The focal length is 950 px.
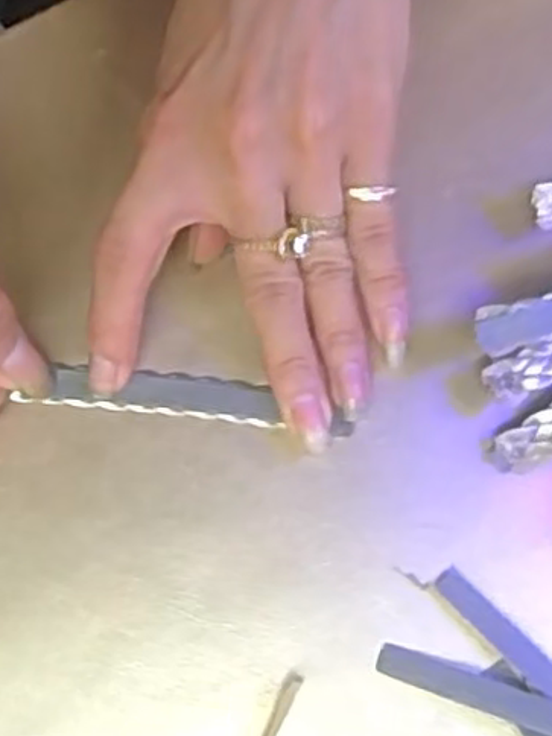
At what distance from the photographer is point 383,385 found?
28.5cm

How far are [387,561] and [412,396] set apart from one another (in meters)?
0.050

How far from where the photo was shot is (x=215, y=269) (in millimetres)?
295

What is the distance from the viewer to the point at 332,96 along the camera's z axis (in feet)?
0.833

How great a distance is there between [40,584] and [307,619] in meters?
0.079

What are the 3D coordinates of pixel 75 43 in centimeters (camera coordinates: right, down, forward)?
(-6.6, -10.5, 31.6)

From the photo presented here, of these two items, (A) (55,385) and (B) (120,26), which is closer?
(A) (55,385)

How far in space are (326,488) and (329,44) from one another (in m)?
0.122

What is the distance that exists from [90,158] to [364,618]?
0.166 metres

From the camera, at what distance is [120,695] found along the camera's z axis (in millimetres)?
265

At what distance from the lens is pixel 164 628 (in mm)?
269

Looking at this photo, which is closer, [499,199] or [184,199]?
[184,199]

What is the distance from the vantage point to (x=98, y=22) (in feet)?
1.043

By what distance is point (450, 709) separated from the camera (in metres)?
0.265

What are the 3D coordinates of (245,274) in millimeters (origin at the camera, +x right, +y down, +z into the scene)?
(-9, -26, 274)

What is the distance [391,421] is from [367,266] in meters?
0.047

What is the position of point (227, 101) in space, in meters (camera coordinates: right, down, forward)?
(-0.013, -0.069, 0.252)

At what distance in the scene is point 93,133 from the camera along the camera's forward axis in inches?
12.13

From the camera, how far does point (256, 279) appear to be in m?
0.272

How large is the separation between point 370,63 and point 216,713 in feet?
0.605

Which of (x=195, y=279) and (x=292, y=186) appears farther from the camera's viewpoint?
(x=195, y=279)
